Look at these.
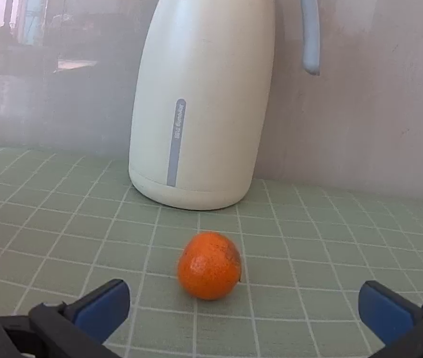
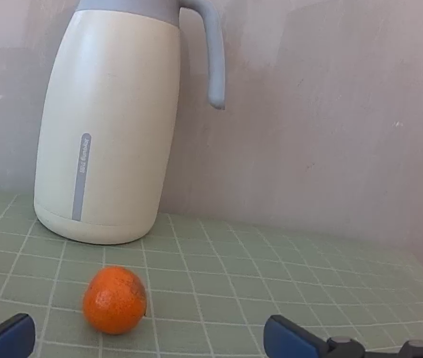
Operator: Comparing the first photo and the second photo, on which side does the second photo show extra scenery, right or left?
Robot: Right
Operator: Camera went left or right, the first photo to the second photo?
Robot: Right
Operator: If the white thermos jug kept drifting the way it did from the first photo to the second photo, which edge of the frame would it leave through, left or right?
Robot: Left
